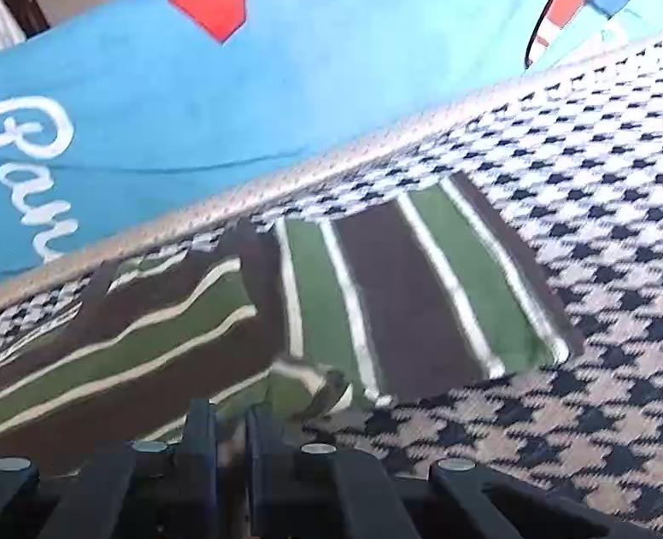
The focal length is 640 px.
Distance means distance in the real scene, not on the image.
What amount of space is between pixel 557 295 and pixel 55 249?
0.352 m

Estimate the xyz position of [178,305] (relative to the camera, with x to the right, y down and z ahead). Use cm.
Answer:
(-8.2, 1.9, 33.4)

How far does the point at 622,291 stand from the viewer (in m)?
0.265

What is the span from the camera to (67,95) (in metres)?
0.423

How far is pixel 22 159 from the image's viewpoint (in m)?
0.424

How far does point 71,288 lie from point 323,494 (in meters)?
0.366

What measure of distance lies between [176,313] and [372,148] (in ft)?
0.636

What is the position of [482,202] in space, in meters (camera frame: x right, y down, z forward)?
(0.085, -0.037, 0.349)

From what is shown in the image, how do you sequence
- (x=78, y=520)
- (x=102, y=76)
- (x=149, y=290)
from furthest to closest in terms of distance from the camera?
(x=102, y=76) → (x=149, y=290) → (x=78, y=520)

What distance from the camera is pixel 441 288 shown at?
302 millimetres

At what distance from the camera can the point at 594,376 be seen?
9.21 inches

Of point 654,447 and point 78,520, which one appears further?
point 654,447

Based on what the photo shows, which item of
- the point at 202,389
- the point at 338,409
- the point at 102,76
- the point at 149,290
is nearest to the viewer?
the point at 338,409

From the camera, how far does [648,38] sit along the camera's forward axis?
489 millimetres

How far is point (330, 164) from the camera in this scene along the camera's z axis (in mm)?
440

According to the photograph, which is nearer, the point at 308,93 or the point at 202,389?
the point at 202,389

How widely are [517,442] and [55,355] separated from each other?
0.246 metres

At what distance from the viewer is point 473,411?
0.788 ft

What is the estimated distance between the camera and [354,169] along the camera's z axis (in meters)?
0.442

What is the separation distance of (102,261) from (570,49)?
40.7 cm

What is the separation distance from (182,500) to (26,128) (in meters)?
0.413

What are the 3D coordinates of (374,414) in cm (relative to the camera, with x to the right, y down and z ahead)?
(1.8, 5.8, 25.2)

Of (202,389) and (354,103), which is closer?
(202,389)
